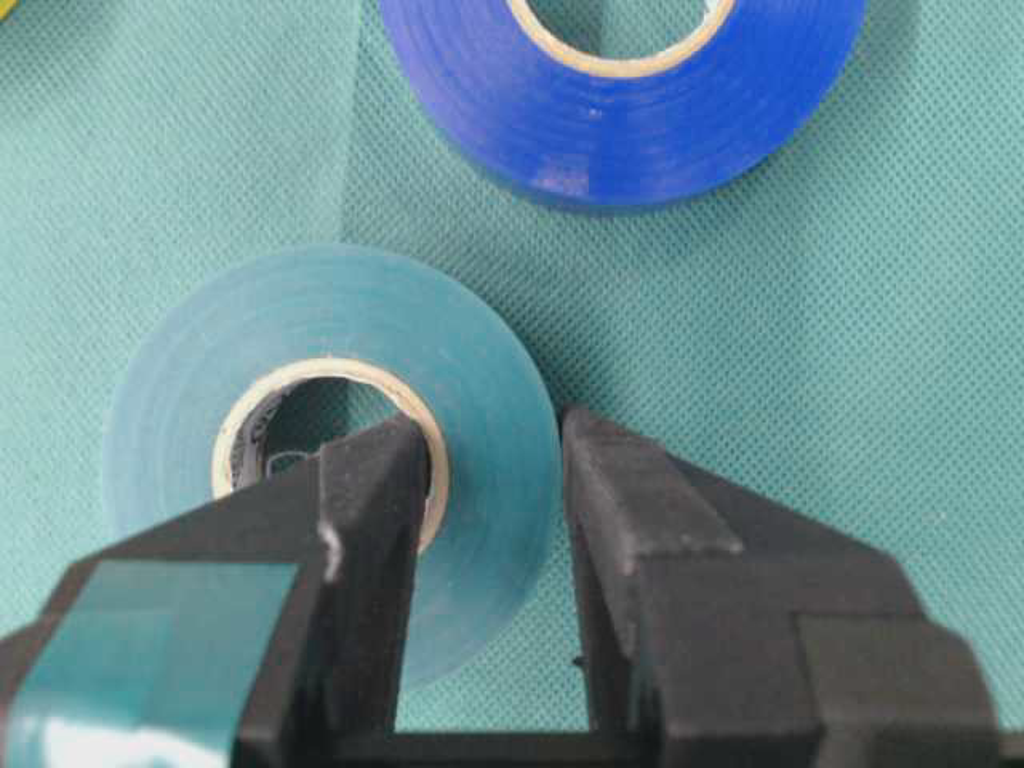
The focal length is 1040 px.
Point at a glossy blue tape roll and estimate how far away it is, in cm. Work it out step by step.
Position in the image: (588, 132)
Endpoints: (423, 104), (818, 104)
Size in the image = 818 - 423 = 395 px
Actual size ~ 6.0 cm
Distance from the camera = focal length * actual size / size in the image = 1040 * 6.0 / 395 = 15.8 cm
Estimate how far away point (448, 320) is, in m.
0.161
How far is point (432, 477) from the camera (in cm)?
16.0
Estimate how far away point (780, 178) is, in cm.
17.5
